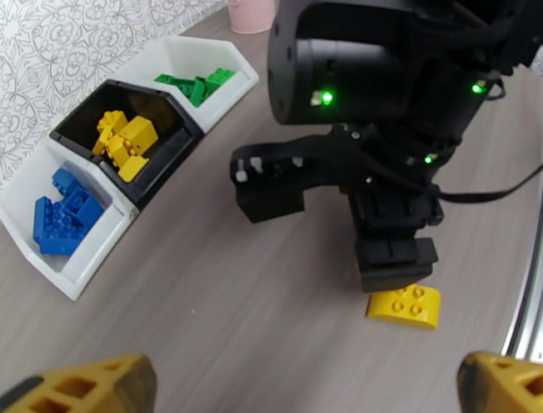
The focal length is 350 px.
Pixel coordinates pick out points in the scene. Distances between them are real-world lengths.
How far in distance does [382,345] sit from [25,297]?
0.41 meters

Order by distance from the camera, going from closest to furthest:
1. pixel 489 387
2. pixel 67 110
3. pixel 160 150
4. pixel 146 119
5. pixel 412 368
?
pixel 489 387, pixel 412 368, pixel 160 150, pixel 146 119, pixel 67 110

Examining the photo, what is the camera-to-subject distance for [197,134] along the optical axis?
0.40 meters

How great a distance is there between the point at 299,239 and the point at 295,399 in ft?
0.50

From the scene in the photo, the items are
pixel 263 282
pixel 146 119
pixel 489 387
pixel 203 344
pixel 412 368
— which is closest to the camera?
pixel 489 387

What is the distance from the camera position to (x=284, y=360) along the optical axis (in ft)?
0.89

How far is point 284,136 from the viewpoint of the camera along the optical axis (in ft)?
1.38

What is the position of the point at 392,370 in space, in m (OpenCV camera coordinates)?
(0.099, 0.136, 0.253)

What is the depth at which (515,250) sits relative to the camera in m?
0.29

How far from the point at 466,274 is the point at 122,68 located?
19.90 inches

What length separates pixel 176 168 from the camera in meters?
0.41

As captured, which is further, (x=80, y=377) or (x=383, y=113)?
(x=383, y=113)

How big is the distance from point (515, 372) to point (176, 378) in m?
0.28

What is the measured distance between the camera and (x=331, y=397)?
24.8 cm

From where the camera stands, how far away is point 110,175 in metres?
0.33

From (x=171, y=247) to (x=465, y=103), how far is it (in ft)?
0.98

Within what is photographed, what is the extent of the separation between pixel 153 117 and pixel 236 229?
0.634 feet

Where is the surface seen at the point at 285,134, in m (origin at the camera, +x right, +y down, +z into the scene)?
(0.017, -0.088, 0.422)

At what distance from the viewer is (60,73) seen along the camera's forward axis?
19.41 inches

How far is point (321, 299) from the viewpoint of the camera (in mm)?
300

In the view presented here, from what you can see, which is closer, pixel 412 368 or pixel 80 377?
pixel 80 377

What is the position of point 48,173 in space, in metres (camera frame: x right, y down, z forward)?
(-0.302, -0.044, 0.390)

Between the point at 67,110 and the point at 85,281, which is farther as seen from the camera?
the point at 67,110
